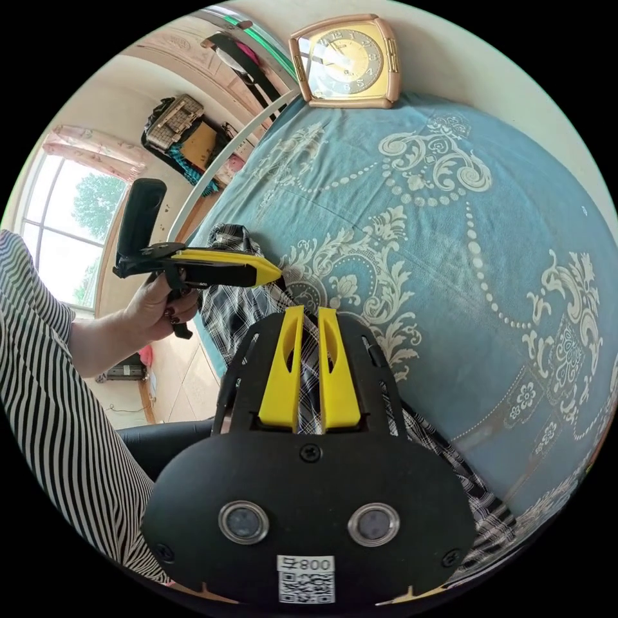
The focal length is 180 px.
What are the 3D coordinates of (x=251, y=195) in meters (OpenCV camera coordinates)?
(-0.184, -0.367, 0.470)

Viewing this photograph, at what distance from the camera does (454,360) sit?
20.2 centimetres

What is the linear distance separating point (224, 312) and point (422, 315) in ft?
1.320

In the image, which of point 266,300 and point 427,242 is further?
point 266,300

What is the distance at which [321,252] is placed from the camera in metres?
0.327

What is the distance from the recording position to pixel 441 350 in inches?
8.37

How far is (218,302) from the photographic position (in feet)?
1.371

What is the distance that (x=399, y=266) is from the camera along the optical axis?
0.844ft

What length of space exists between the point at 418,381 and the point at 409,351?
0.045 m

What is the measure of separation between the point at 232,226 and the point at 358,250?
34.1 centimetres

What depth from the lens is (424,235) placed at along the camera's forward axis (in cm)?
24.1

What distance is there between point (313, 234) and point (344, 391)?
332 millimetres

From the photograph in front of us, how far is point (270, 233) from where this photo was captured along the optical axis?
401 mm

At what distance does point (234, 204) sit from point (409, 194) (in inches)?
20.50

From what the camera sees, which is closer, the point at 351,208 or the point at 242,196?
the point at 351,208

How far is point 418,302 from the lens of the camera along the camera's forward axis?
23.8 centimetres

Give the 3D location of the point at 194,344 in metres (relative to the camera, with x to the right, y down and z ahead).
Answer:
(-1.187, 0.303, 1.613)

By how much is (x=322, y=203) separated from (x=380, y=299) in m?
0.240

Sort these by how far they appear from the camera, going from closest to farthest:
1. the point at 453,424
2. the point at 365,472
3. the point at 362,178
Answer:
the point at 365,472
the point at 453,424
the point at 362,178

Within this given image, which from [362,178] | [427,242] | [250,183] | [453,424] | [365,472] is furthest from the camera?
[250,183]

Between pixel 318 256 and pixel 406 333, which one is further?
pixel 318 256

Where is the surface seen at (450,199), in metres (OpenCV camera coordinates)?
(0.240, -0.199, 0.218)

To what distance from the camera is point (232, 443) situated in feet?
0.148
